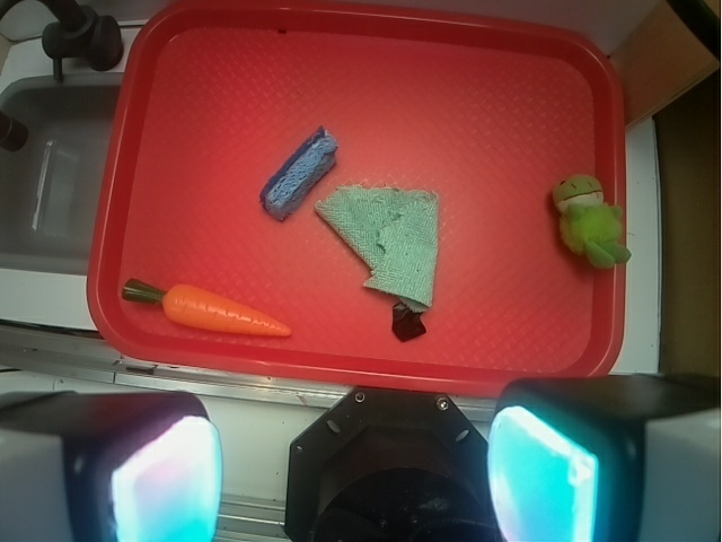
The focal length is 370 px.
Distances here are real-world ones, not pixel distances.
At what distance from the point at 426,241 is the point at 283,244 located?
0.108 metres

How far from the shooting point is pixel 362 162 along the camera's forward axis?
29.4 cm

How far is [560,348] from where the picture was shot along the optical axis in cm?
27.9

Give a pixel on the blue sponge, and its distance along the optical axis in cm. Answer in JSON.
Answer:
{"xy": [299, 174], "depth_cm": 26.8}

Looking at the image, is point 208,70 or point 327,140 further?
point 208,70

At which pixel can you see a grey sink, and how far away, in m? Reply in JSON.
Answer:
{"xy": [45, 186], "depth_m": 0.302}

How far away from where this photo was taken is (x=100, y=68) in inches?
12.05

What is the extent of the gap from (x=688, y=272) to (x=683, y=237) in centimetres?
2.9

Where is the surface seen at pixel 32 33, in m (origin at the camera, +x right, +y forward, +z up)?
(-0.300, 0.313, 0.234)

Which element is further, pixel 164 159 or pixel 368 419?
pixel 164 159

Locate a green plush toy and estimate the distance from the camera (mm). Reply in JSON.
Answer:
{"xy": [589, 220], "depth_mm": 259}

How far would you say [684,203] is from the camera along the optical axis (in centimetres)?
27.3

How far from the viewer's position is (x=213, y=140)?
11.74 inches

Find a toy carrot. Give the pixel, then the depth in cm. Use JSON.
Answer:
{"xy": [220, 311], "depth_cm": 26.6}

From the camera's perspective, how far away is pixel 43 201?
301 mm

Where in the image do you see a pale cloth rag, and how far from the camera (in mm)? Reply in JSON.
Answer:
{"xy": [386, 242], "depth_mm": 273}

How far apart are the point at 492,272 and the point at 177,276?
0.243 meters

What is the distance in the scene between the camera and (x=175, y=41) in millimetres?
307

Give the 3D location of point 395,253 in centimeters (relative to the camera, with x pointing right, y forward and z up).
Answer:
(3.8, 27.1, 1.7)

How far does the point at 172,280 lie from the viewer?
0.286m

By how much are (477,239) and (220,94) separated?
24.0 centimetres

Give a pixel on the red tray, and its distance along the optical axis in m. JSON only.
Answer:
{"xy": [496, 68], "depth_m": 0.301}
